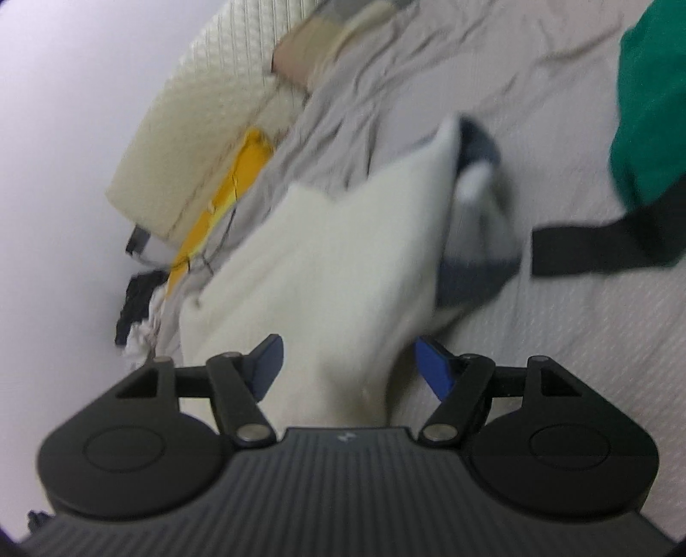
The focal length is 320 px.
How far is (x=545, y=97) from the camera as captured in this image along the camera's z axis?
8.55 inches

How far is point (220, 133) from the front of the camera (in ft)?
3.253

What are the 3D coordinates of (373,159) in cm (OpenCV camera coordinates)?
(3.3, -14.7, 42.4)

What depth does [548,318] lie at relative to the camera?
15.2cm

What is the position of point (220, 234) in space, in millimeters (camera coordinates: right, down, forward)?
(-320, -77, 740)

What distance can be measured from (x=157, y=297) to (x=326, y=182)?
3.111 ft

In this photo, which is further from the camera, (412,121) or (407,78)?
(407,78)

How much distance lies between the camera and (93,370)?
2.988ft

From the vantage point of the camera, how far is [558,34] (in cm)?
23.8

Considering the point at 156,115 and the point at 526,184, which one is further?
the point at 156,115

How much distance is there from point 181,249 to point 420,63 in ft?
3.365

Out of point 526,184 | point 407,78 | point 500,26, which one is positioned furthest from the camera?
point 407,78

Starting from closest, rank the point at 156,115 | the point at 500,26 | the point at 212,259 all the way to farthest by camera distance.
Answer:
the point at 500,26, the point at 212,259, the point at 156,115

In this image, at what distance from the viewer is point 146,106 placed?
0.931 metres

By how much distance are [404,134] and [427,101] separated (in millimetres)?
65

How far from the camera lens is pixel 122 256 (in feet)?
4.032

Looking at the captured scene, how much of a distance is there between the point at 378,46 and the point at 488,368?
0.772 meters

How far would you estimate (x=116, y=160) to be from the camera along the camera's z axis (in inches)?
39.53

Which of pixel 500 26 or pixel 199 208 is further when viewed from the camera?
pixel 199 208

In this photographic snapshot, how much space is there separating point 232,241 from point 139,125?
0.705 meters

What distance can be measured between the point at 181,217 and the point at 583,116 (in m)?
1.258

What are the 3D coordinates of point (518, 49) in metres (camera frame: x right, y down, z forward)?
(0.209, -0.268, 0.286)

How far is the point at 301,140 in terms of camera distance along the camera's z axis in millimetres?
662
